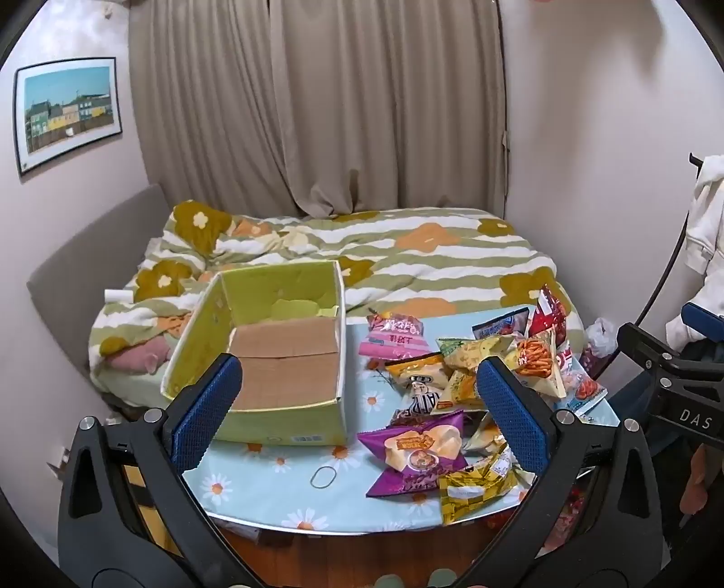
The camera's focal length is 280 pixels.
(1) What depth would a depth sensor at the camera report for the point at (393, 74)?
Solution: 110.7 centimeters
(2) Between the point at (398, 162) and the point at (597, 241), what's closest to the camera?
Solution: The point at (597, 241)
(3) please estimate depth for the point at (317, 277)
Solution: 51.9 centimeters
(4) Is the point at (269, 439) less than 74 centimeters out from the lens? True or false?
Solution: True
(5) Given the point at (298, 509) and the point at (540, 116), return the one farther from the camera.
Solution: The point at (540, 116)
